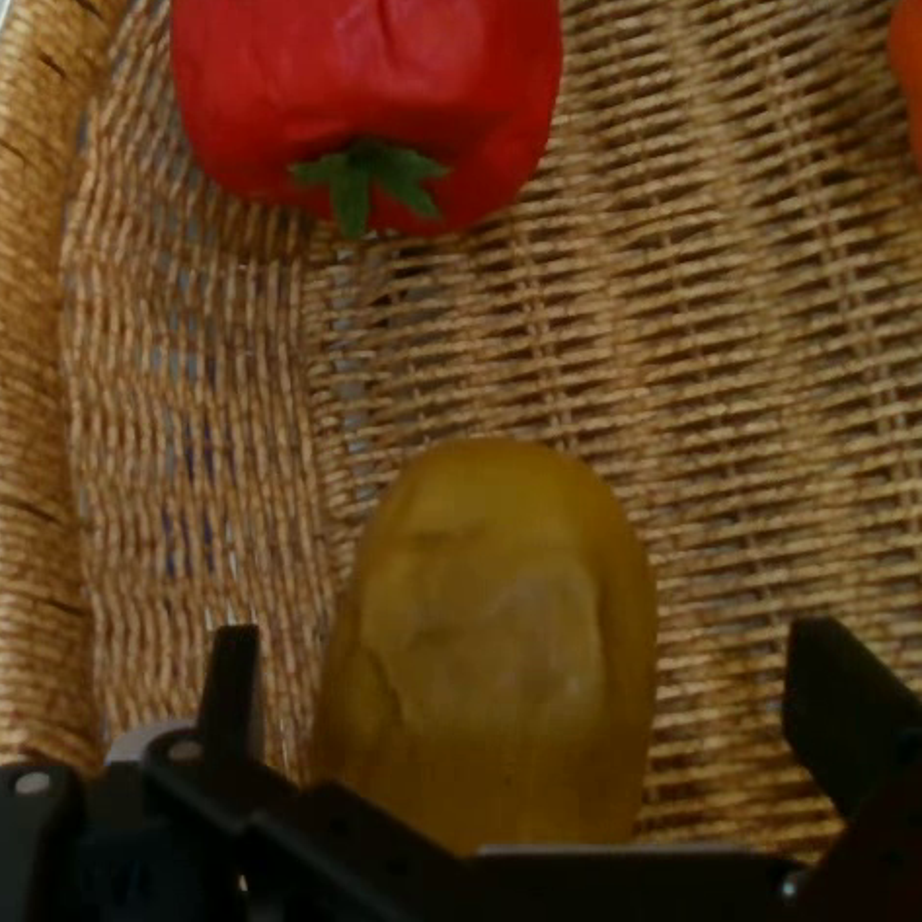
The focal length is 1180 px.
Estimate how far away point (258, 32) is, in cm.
21.2
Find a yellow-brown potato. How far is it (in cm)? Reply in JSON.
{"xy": [486, 708], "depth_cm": 17.9}
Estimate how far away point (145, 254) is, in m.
0.258
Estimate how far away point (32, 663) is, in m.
0.200
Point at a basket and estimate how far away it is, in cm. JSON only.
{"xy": [201, 377], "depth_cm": 25.8}
